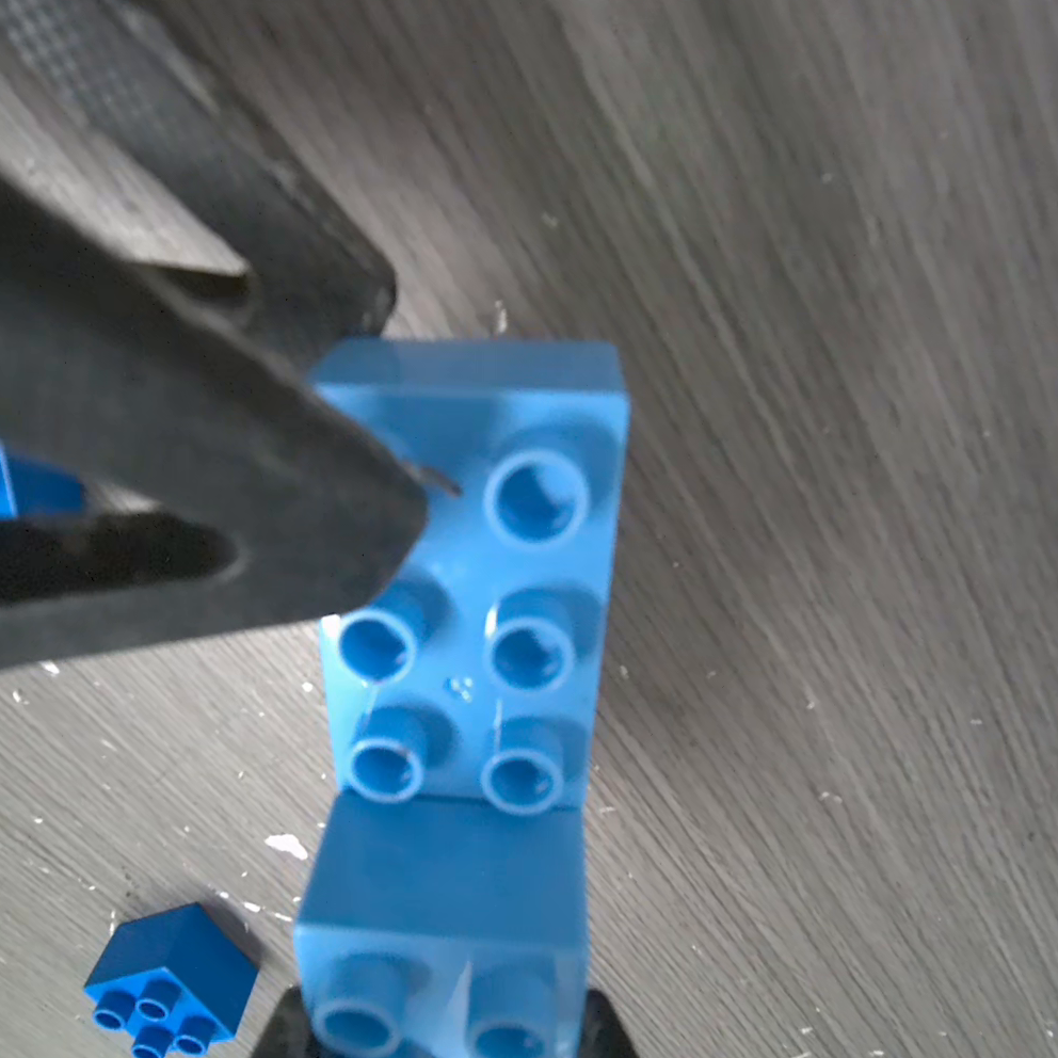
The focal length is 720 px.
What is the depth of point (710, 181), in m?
0.103
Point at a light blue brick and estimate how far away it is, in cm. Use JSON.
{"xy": [438, 933], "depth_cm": 7.4}
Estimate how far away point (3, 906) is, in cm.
21.2
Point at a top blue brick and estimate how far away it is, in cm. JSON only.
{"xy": [460, 671], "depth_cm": 7.8}
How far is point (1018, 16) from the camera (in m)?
0.090
